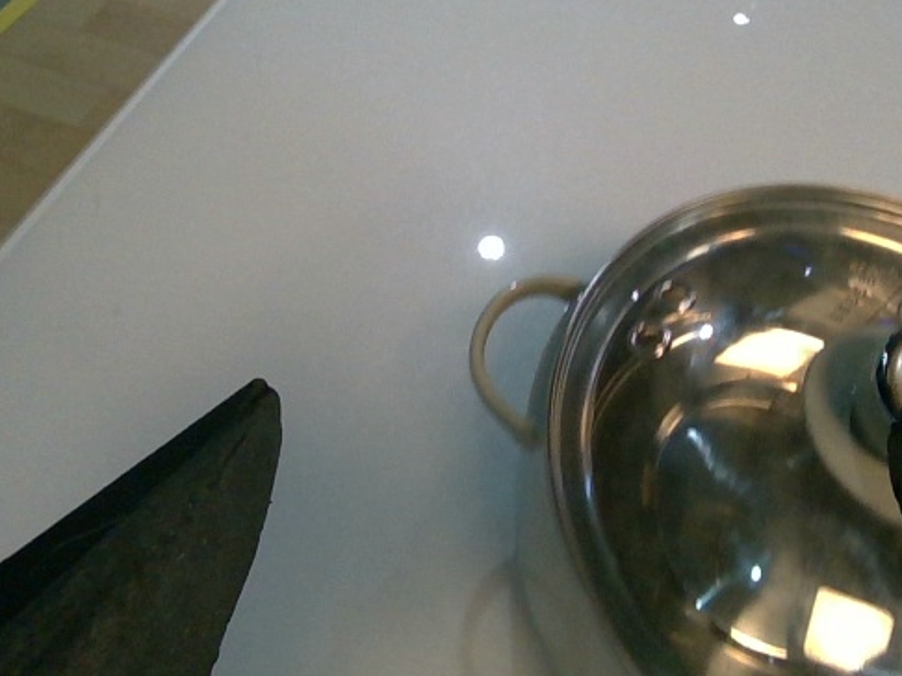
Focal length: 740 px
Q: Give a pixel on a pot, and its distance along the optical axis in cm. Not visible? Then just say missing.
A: (561,546), 25.5 cm
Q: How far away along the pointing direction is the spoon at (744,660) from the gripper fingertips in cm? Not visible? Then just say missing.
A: missing
